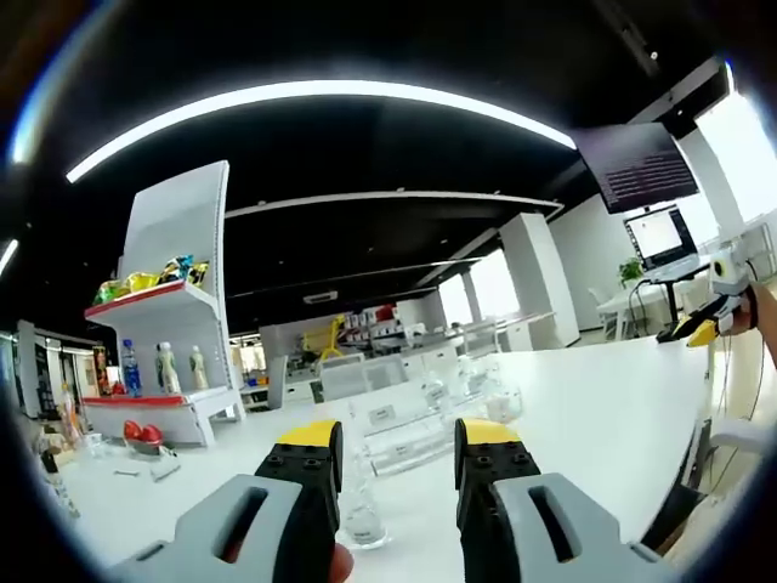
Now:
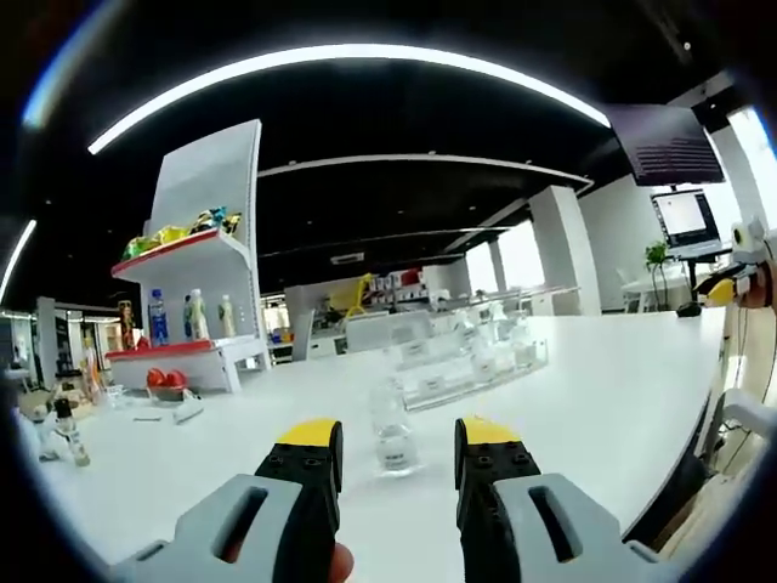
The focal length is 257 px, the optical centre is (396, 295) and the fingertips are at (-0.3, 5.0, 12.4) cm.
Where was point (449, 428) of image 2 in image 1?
[419, 495]
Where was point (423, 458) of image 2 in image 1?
[392, 529]
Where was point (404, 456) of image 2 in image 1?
[371, 533]
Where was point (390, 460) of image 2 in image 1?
[358, 537]
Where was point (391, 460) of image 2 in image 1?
[359, 537]
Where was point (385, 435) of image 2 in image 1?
[353, 511]
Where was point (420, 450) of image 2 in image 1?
[390, 520]
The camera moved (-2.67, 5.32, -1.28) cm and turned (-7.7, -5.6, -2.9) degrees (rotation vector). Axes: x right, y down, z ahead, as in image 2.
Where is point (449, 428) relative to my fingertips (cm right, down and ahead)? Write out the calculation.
Match in image 1: (419, 495)
Lens distortion: too large to triangulate
Estimated depth ≈ 31.8 cm
Right of the camera ≈ 7.4 cm
Down from the camera ≈ 18.4 cm
Offset = (right, down, depth) - fingertips = (7.4, 18.4, 31.8) - (-0.3, 5.0, 12.4) = (7.7, 13.4, 19.4) cm
Between the fingers? no
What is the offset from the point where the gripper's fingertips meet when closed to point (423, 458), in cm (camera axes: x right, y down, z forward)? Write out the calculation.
Match in image 1: (392, 529)
Lens distortion: too large to triangulate
Estimated depth ≈ 25.5 cm
Right of the camera ≈ 3.1 cm
Down from the camera ≈ 19.0 cm
Offset = (right, down, depth) - fingertips = (3.1, 19.0, 25.5) - (-0.3, 5.0, 12.4) = (3.4, 14.0, 13.1) cm
Between the fingers? no
